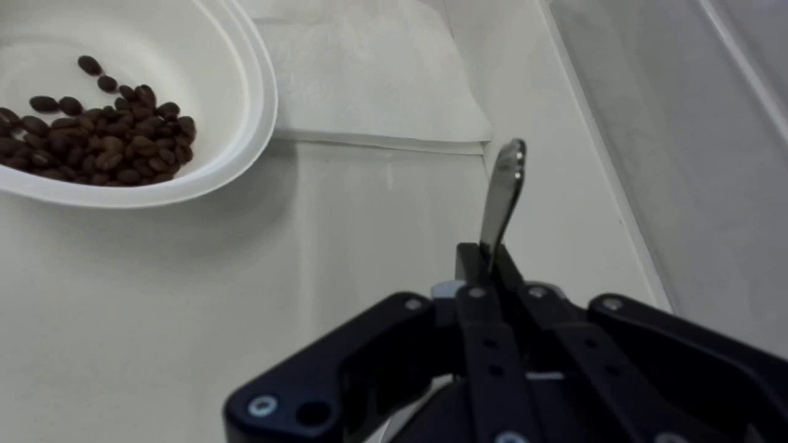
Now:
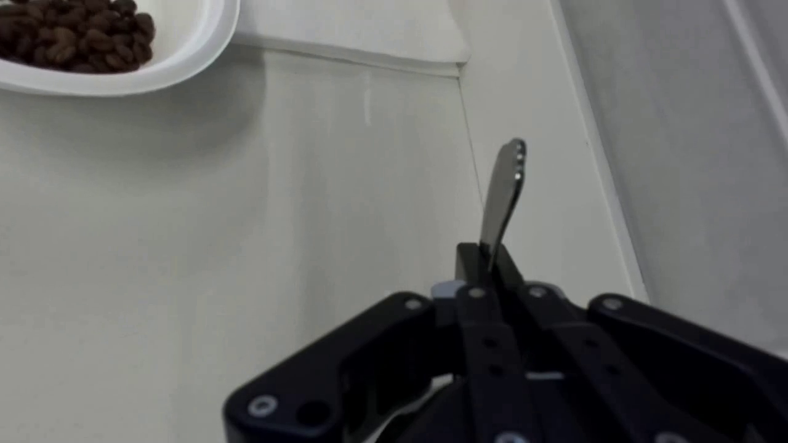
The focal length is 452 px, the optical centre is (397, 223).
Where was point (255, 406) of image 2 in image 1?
on the gripper
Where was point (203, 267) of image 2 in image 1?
[234, 367]
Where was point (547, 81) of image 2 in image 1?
[574, 159]
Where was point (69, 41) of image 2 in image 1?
[116, 148]
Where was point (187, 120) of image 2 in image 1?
[222, 215]
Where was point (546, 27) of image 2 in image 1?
[569, 107]
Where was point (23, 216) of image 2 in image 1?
[60, 323]
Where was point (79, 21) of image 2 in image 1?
[126, 129]
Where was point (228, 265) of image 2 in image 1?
[259, 363]
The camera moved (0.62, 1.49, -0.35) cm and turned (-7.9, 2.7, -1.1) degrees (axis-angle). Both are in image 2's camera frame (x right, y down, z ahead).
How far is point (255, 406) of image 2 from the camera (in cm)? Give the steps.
Same point in image 1: it moves with the camera, so can't triangulate
Estimated depth ≈ 8.5 cm
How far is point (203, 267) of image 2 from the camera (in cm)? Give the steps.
Same point in image 1: (234, 367)
Lens distortion: small
With the camera's turn undone = (234, 367) rotated by (7.9, -2.7, 1.1) degrees = (213, 300)
Disparity in y = 300 - 267 = 33 px
Pixels from centre = 300 - 223 = 77 px
Depth = (focal length × move down - pixels from centre × move ahead) / disparity = (452 × 1.49 - 77 × (-0.35)) / 33 = (673.48 - (-26.95)) / 33 = 700.43 / 33 = 21.2 cm
